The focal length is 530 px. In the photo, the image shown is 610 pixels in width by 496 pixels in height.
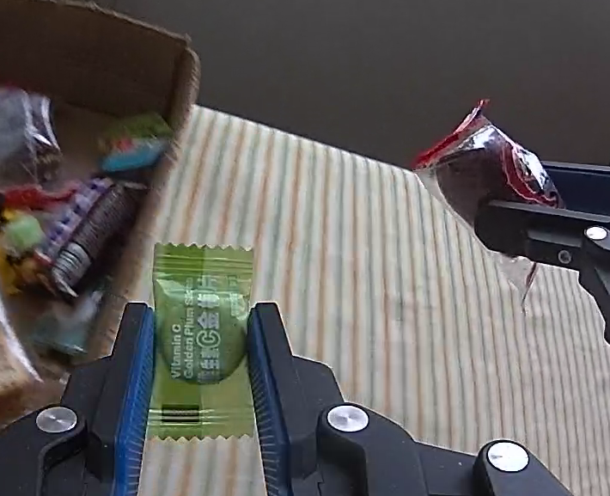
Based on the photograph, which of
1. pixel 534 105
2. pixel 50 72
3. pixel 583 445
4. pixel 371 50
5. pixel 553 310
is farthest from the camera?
pixel 534 105

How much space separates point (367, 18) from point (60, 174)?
53.0 centimetres

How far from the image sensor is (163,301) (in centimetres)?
12.1

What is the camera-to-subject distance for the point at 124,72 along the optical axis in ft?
0.867

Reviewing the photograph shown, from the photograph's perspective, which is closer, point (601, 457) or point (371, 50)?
point (601, 457)

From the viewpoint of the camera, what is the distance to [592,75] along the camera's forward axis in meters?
0.713

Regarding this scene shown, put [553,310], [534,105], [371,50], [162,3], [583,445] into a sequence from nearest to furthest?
[583,445], [553,310], [162,3], [371,50], [534,105]

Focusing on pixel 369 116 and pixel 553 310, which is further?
pixel 369 116

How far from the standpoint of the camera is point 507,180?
0.181 m

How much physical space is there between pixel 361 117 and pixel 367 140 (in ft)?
0.164

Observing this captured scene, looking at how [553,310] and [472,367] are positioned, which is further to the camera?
[553,310]

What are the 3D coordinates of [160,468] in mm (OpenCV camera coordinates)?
(-55, 92, 198)

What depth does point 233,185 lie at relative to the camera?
29.2 cm

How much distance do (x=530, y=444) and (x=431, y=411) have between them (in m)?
0.073

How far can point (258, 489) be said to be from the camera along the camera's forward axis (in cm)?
20.9

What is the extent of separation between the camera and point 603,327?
34.7cm

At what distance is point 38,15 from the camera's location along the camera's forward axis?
0.782ft

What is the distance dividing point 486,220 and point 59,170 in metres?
0.197

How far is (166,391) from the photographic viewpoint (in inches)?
4.50

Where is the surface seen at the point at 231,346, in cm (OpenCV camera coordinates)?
(-1.6, 2.3, 11.9)

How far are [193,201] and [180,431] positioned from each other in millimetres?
181

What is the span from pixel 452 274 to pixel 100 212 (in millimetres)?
210

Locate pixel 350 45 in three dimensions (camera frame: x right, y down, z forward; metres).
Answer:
(0.071, -0.274, 0.690)
